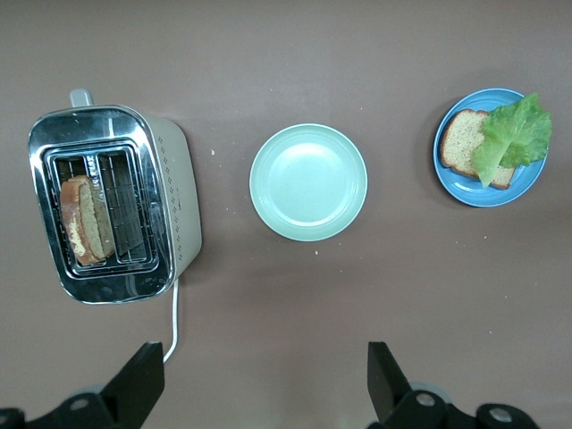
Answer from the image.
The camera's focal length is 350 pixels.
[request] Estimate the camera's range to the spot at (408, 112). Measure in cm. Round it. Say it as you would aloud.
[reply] fifty-nine centimetres
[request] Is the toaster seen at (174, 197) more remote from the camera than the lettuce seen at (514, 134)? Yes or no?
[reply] no
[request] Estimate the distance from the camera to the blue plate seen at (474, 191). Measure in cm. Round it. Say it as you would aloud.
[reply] sixty-one centimetres
